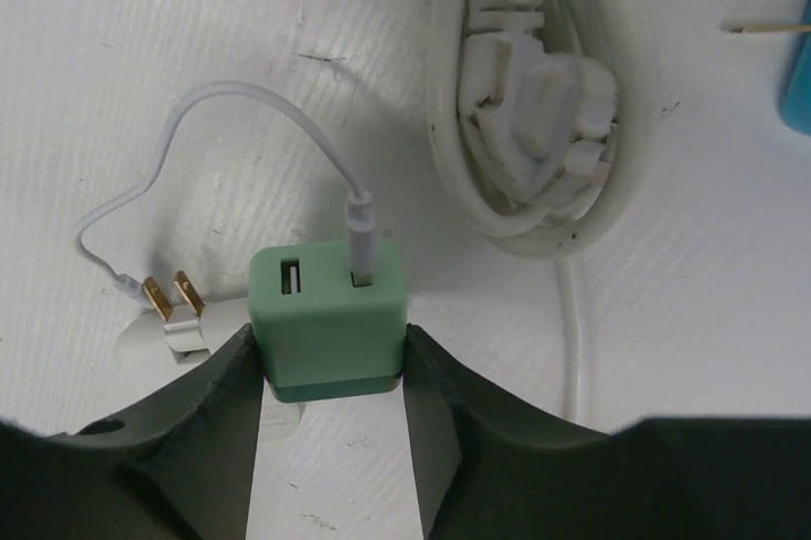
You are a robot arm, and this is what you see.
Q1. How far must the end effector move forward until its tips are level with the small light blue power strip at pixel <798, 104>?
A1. Something like 26 millimetres.

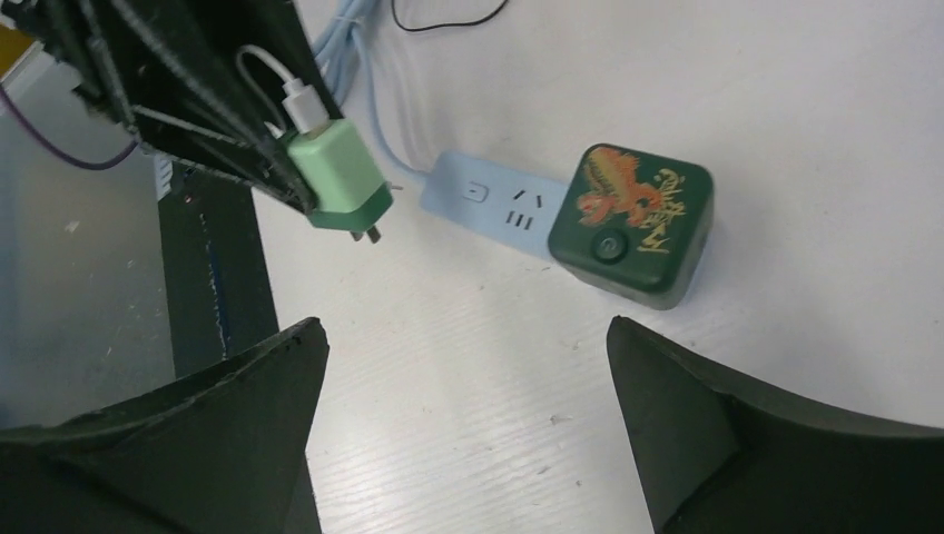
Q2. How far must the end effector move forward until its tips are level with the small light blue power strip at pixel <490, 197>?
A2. Something like 136 millimetres.

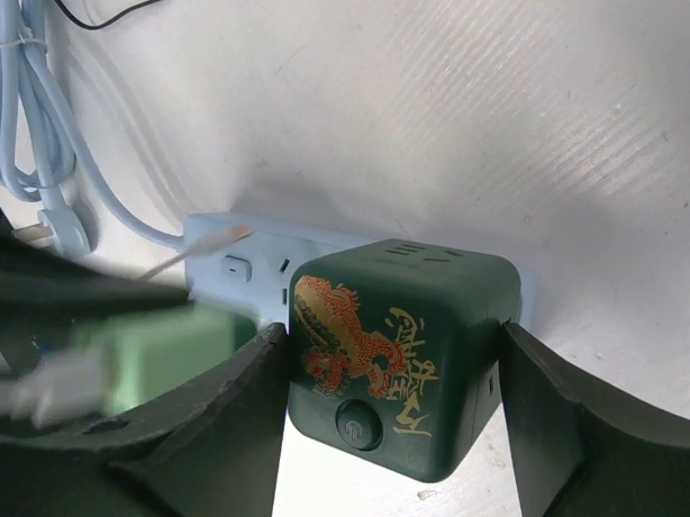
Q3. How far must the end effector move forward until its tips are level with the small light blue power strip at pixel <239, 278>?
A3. Something like 58 millimetres.

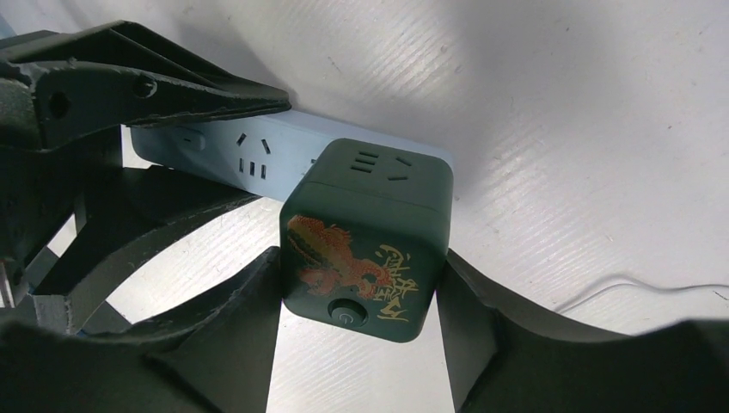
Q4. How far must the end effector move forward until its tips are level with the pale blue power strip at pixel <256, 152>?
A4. Something like 56 millimetres.

